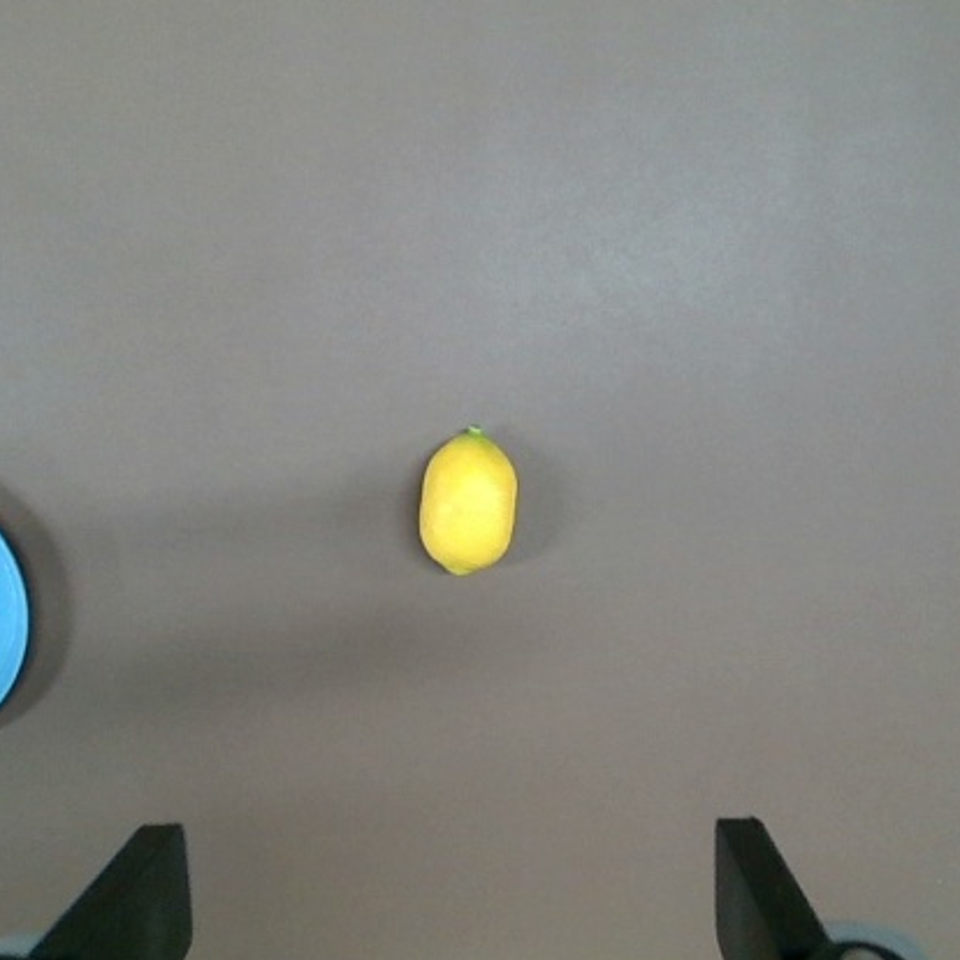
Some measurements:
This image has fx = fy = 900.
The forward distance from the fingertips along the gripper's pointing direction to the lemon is 0.392 m.
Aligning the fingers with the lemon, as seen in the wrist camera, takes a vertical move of 0.023 m up.
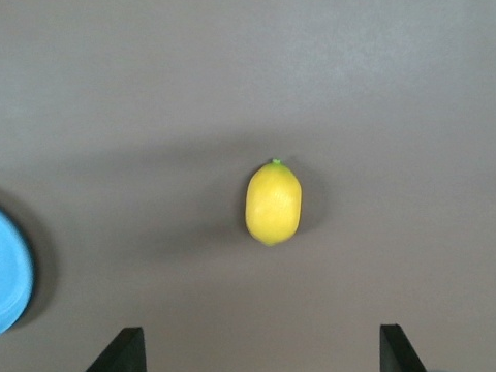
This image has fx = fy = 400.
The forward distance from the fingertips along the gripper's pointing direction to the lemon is 0.259 m.
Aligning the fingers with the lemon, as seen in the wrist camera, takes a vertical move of 0.027 m up.
